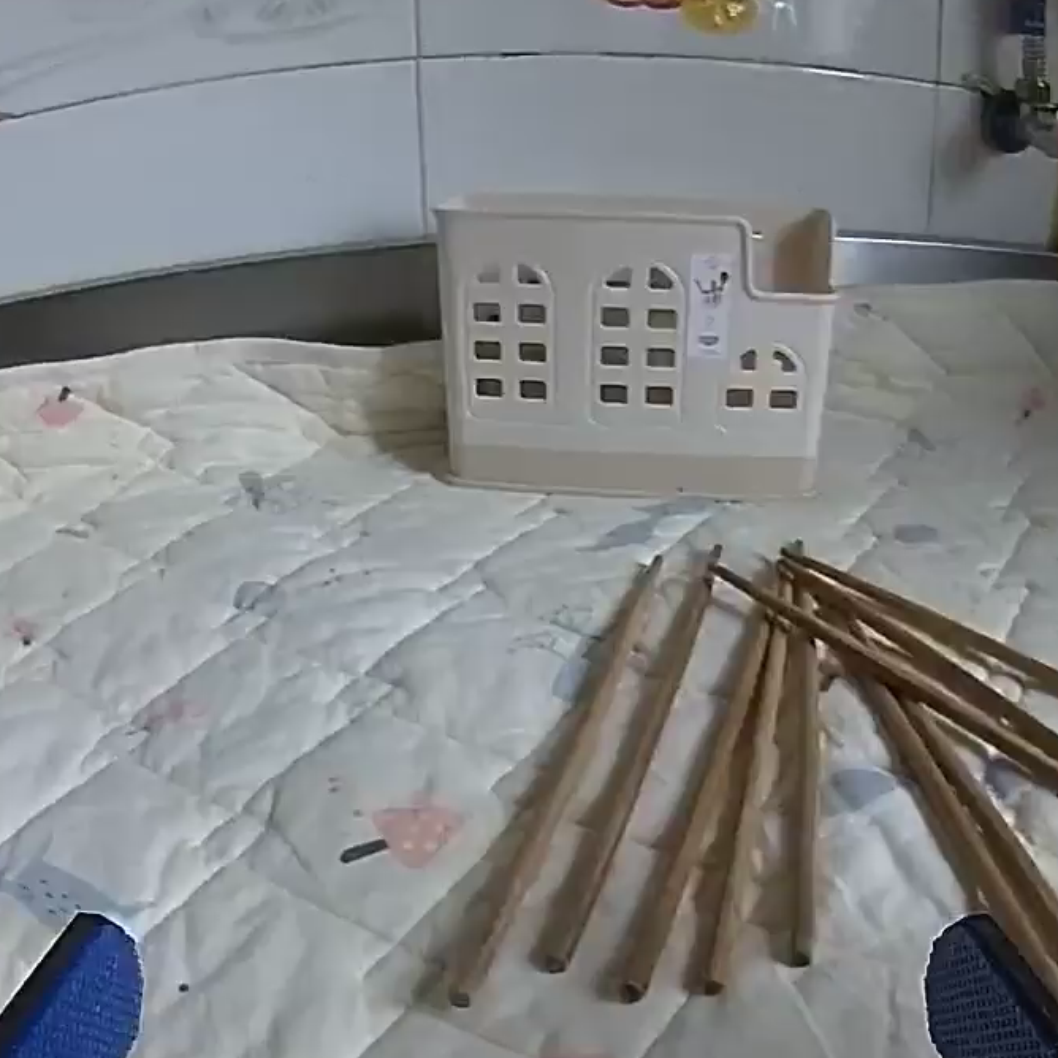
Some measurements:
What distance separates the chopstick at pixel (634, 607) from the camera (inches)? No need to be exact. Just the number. 15
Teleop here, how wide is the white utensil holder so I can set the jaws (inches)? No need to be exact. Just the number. 7
